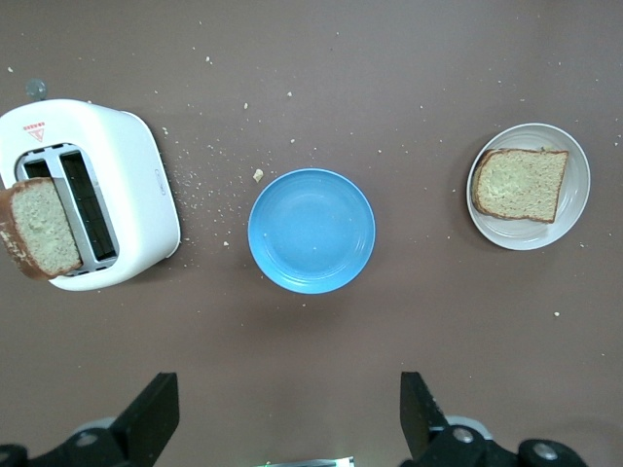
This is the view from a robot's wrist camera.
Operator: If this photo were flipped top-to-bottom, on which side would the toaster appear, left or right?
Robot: left
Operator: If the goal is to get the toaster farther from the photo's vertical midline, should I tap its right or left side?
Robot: right
